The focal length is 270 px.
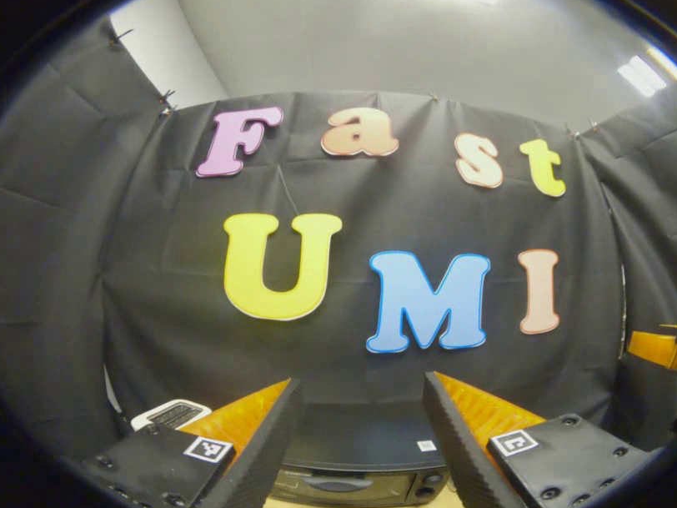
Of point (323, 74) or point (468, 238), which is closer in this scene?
point (468, 238)

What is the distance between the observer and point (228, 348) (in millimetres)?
676

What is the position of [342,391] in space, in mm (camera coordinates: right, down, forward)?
(5, 429, 644)

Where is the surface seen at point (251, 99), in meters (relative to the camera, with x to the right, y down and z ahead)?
(-0.381, -0.744, 0.914)

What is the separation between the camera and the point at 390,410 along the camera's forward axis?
24.48 inches

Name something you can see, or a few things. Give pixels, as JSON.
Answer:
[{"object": "electric oven", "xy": [358, 476]}]

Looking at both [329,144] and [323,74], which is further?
[323,74]

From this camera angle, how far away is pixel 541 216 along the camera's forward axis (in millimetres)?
732

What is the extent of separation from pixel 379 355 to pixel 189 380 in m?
0.59

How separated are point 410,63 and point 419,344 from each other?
2251mm

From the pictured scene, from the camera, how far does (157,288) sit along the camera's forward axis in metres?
0.71

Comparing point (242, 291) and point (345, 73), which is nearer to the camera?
point (242, 291)

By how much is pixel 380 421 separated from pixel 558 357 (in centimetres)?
67.9

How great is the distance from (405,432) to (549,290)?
0.68 meters

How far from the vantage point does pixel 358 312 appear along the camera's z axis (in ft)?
2.32

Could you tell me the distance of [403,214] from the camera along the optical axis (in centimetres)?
76.2

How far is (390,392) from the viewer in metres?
0.64

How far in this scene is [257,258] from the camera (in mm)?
739
